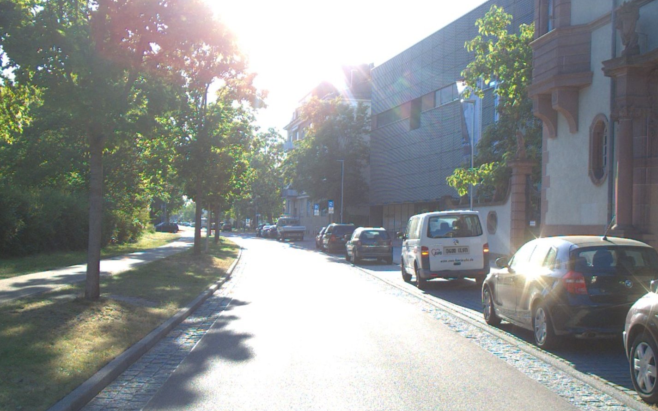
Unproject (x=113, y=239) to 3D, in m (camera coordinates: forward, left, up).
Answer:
(37.77, 10.98, -1.66)

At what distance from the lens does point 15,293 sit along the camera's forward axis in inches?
522

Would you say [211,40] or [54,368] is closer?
[54,368]

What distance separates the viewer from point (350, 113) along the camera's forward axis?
6983 centimetres

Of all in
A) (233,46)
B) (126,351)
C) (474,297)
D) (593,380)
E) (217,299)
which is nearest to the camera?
(593,380)

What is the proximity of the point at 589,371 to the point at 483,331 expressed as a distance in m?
3.37

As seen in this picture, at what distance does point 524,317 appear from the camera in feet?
34.9

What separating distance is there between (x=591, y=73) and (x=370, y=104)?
5820cm

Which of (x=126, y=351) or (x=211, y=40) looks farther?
(x=211, y=40)

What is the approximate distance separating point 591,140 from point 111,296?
1369 cm

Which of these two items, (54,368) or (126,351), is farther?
(126,351)

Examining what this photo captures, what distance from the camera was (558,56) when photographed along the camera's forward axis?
2129 cm

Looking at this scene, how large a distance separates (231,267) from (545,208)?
10.5 meters

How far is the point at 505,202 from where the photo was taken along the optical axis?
31.8 m

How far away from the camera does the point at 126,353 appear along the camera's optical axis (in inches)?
321

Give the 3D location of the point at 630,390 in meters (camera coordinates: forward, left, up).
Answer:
(7.17, -2.90, -1.70)

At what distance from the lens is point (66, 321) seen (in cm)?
991

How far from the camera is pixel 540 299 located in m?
10.1

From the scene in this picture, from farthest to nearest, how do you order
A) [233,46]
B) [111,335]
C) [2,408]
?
[233,46] > [111,335] > [2,408]

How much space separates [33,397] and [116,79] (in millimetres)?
5639

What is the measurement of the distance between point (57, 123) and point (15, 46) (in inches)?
1177

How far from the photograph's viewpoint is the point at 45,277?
55.7 feet

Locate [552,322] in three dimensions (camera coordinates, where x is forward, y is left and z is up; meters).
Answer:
(9.58, -2.87, -1.43)
